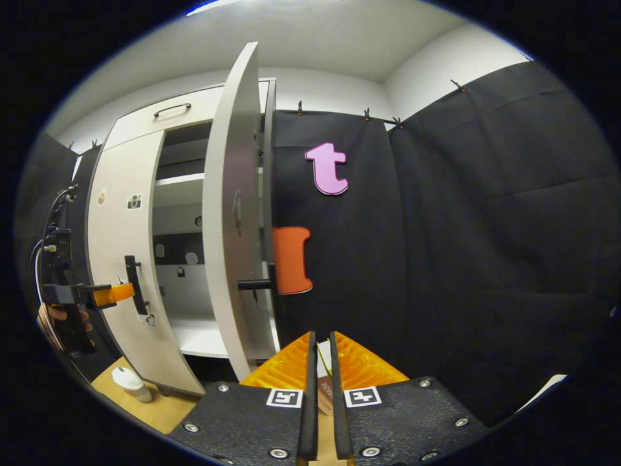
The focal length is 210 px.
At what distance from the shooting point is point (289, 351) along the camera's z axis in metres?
0.107

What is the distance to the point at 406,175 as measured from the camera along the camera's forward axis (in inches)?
28.67

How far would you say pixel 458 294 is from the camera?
0.516 m

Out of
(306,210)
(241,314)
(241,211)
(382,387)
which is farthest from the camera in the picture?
(306,210)

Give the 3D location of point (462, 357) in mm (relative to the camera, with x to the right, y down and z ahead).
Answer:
(514, 479, 432)

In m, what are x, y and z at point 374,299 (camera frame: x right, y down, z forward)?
(0.232, 0.277, 0.692)

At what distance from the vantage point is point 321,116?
2.320 feet

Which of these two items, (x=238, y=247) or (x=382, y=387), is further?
(x=238, y=247)

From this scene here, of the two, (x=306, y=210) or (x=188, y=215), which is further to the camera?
(x=306, y=210)

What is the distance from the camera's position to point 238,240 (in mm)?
148

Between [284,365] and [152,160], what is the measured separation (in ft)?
1.274

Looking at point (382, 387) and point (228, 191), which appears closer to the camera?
point (382, 387)

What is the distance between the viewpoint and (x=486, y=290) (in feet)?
1.375

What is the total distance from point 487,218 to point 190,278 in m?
0.877

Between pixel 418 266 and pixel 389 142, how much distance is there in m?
0.600

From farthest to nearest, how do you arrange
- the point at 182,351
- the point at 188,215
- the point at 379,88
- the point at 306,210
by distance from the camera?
1. the point at 379,88
2. the point at 306,210
3. the point at 188,215
4. the point at 182,351

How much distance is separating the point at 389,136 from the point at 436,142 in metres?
0.256

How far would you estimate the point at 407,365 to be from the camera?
66.5 cm

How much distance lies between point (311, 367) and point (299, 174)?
26.19 inches

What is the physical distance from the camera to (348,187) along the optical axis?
70.3 cm

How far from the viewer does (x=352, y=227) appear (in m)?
0.695

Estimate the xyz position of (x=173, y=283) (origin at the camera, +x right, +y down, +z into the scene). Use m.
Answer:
(-0.411, 0.165, 0.500)

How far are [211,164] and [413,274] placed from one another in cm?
79.7
